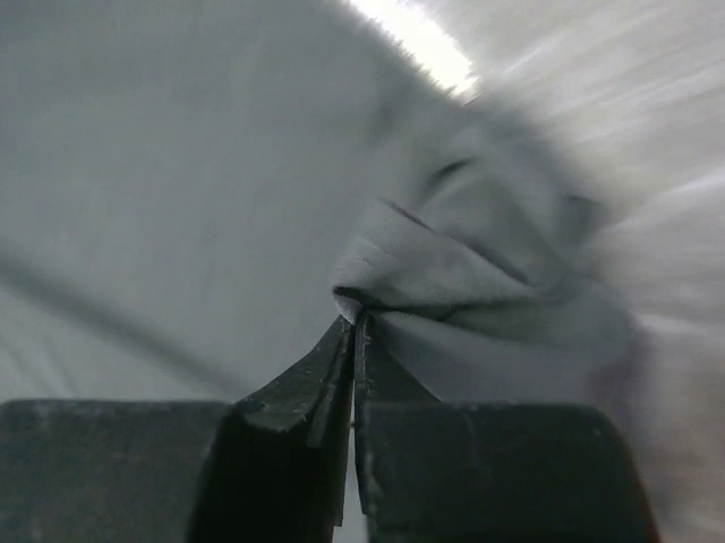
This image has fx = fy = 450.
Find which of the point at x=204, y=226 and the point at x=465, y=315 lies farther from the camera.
the point at x=204, y=226
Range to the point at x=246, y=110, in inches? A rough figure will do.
~8 inches
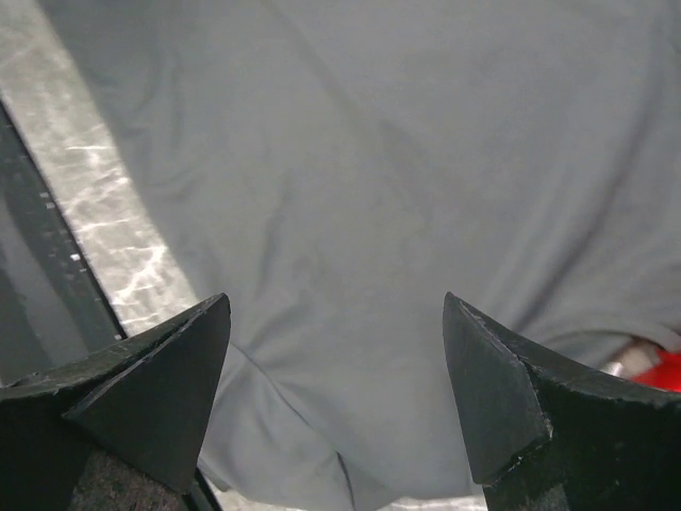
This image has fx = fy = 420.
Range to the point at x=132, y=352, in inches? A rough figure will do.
~4 inches
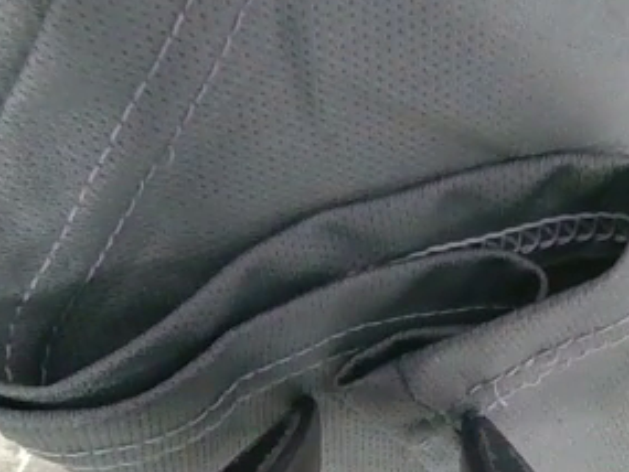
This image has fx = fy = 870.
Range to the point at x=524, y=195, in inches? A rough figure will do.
~5 inches
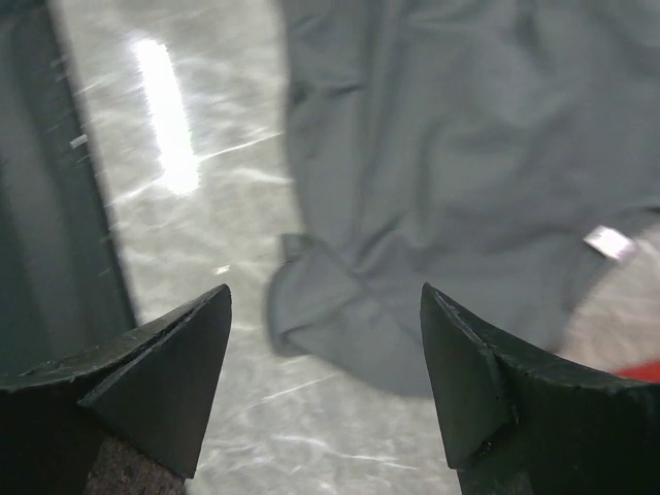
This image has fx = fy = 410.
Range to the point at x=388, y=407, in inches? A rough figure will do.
~14 inches
